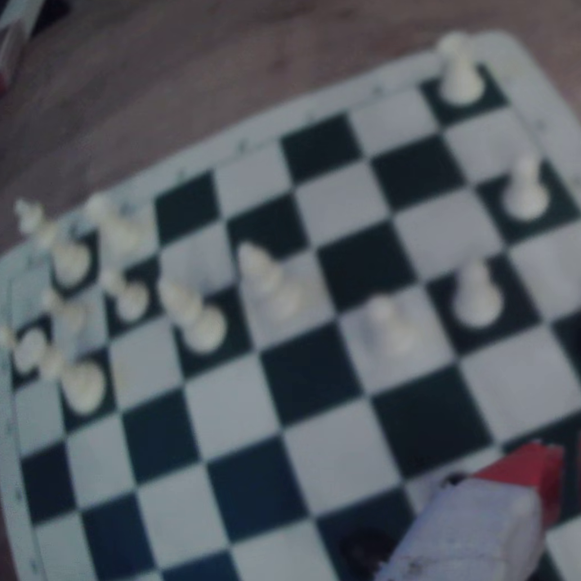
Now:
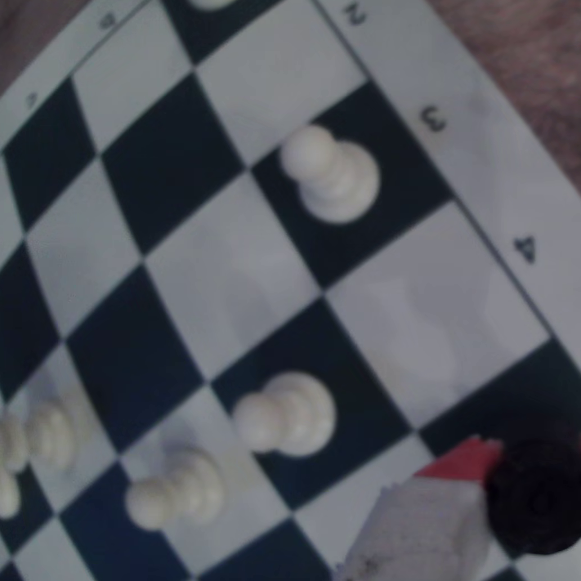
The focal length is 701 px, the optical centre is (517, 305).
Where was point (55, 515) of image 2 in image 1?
[255, 351]
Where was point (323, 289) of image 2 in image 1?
[508, 245]
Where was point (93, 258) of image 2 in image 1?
[352, 209]
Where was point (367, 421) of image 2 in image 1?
[517, 314]
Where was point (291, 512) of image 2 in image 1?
[458, 358]
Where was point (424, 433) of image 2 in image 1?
[553, 326]
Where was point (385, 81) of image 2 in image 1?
[554, 160]
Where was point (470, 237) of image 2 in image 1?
out of view
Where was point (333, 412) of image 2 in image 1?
[502, 306]
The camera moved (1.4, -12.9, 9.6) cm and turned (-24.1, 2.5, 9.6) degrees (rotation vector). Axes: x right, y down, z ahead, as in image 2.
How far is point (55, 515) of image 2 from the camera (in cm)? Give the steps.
Same point in image 1: (255, 351)
Lens distortion: too large to triangulate
Estimated depth ≈ 14.6 cm
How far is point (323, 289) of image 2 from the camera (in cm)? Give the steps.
Same point in image 1: (508, 245)
Lens distortion: too large to triangulate
Estimated depth ≈ 15.0 cm
